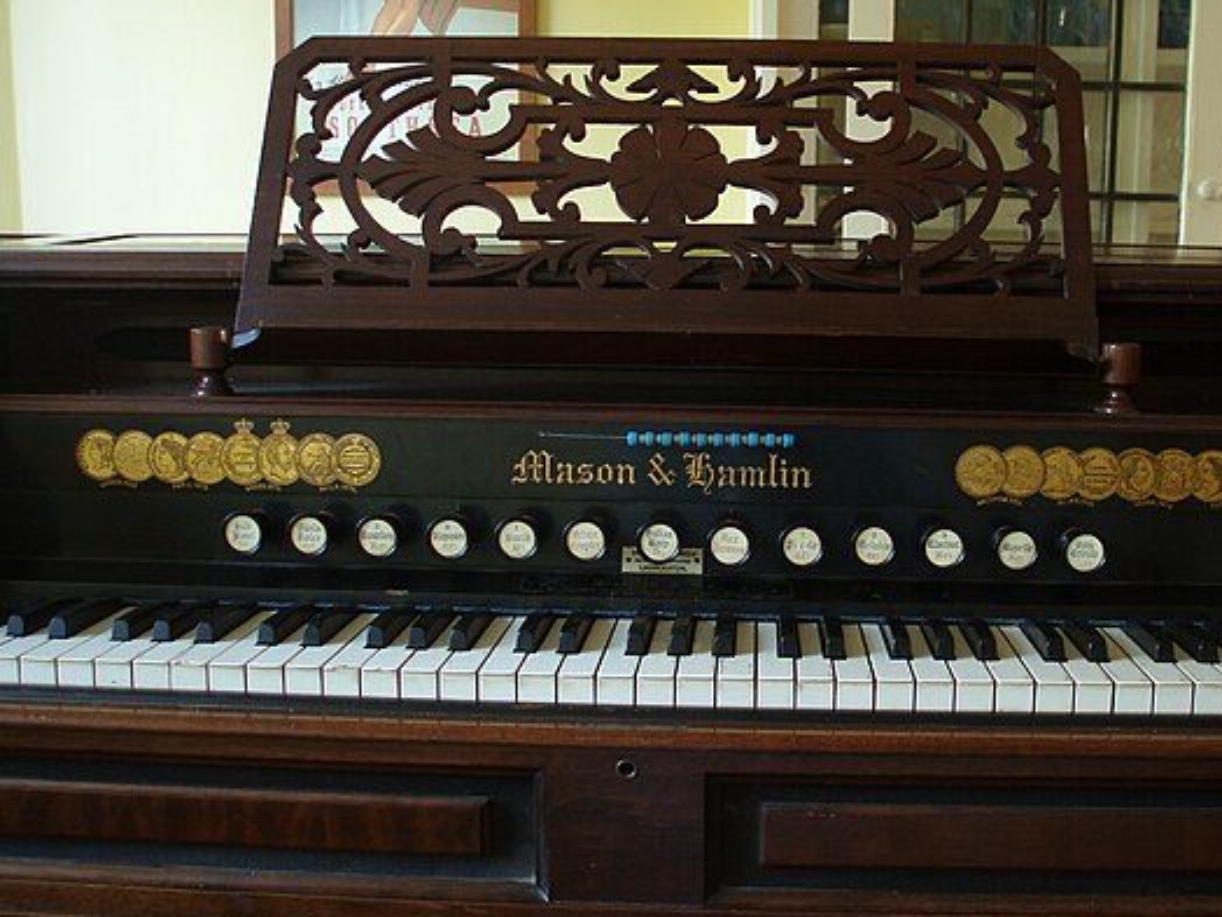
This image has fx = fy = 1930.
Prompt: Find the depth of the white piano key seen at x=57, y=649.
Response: 1.23 metres.

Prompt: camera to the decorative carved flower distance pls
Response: 1.27 metres.

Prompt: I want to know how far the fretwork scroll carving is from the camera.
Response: 1.27 metres.

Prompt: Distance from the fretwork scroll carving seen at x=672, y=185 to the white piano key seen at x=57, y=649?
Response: 0.50 metres.

